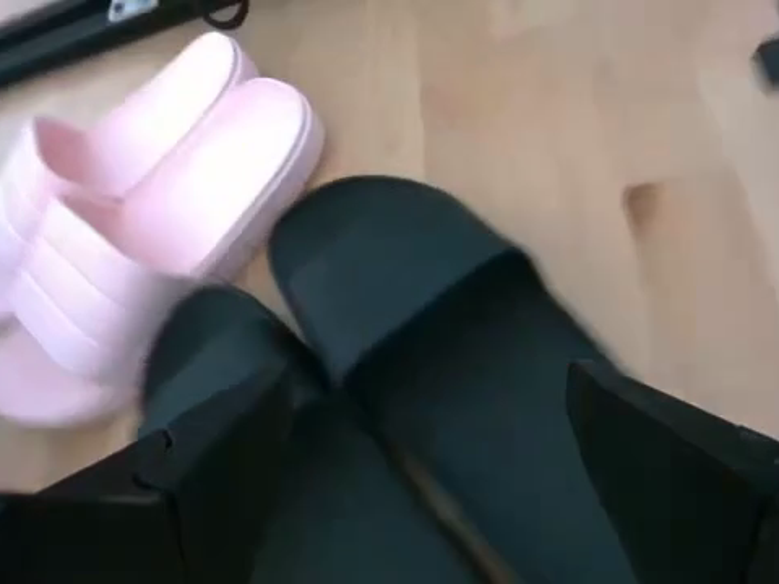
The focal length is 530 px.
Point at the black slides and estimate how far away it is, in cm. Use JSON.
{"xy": [417, 309], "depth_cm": 19.2}
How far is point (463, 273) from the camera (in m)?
0.194
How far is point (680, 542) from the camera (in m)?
0.073
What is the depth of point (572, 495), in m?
0.193
